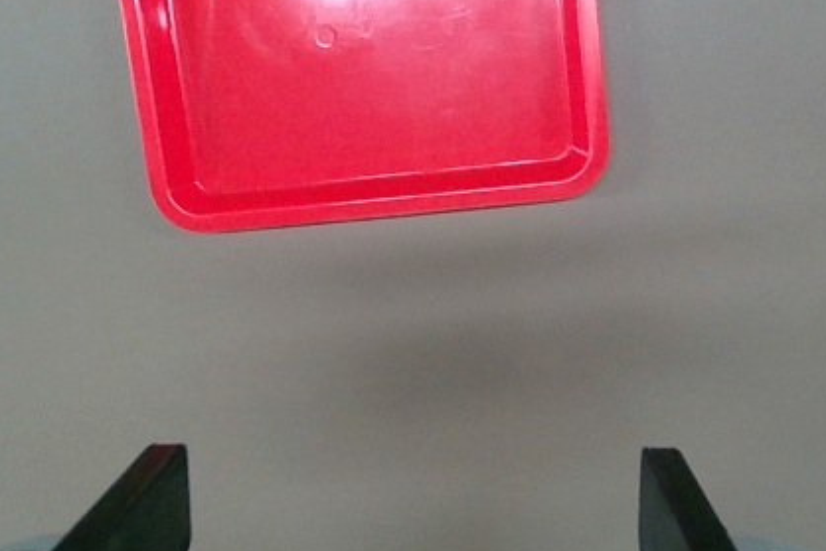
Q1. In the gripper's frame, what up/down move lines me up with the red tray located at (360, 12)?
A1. 5.7 in up.

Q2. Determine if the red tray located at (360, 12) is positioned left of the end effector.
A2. Yes.

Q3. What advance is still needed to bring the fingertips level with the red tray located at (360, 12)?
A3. 16.0 in.

